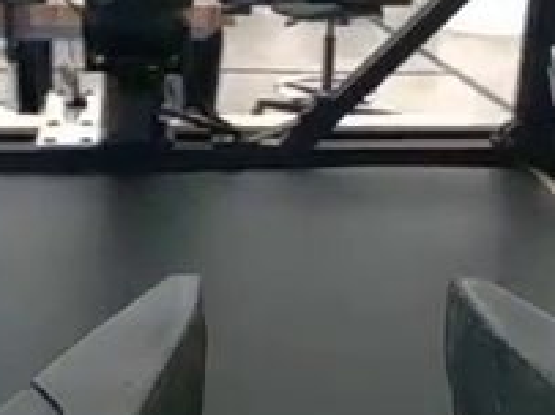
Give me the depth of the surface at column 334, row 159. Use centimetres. 79.8 cm
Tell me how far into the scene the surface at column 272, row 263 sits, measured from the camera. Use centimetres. 59.8 cm
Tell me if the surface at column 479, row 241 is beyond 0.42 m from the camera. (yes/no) yes
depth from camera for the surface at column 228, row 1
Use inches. 23.8 in
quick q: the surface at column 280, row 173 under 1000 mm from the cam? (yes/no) yes
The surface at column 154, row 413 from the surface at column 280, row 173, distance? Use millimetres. 696 mm
